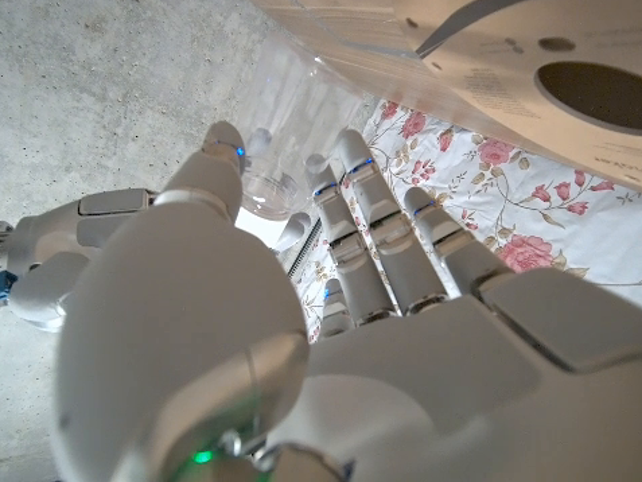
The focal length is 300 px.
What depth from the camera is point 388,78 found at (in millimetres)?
578

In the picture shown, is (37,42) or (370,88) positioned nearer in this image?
(37,42)

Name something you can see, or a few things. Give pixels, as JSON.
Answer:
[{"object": "bottle", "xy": [279, 132]}]

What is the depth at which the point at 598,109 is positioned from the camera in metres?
0.14

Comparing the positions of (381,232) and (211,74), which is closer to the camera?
(381,232)

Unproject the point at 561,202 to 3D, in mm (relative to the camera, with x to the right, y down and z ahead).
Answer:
(368, -53, 468)

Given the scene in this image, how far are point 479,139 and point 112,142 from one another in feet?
2.47

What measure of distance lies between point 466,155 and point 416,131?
0.14 metres

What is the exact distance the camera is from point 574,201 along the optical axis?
45.8cm

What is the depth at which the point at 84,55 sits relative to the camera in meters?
0.55

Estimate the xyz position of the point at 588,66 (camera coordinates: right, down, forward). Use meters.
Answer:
(0.104, -0.062, 0.121)

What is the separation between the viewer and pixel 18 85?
0.53m

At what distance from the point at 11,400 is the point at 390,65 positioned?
4.032 feet

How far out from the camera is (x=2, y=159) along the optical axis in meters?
0.56

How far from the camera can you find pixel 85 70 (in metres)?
0.56

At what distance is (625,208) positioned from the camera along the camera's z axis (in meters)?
0.41

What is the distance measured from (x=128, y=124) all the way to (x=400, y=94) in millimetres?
583

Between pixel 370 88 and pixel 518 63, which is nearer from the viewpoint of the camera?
pixel 518 63
